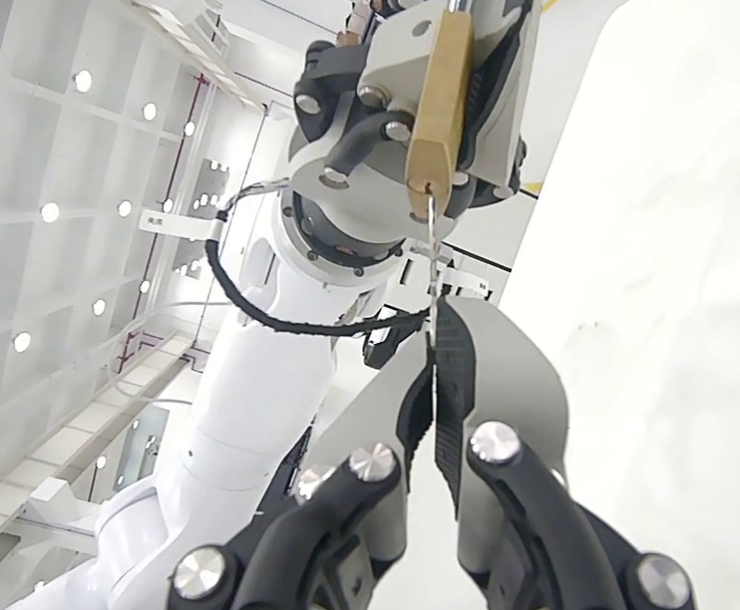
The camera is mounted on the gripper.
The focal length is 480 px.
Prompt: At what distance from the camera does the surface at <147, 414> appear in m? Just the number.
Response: 5.98

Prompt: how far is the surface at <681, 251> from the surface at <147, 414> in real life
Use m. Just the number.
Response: 6.53

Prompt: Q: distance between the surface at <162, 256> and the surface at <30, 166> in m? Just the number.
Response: 2.36

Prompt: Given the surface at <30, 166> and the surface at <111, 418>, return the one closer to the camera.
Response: surface at <30, 166>

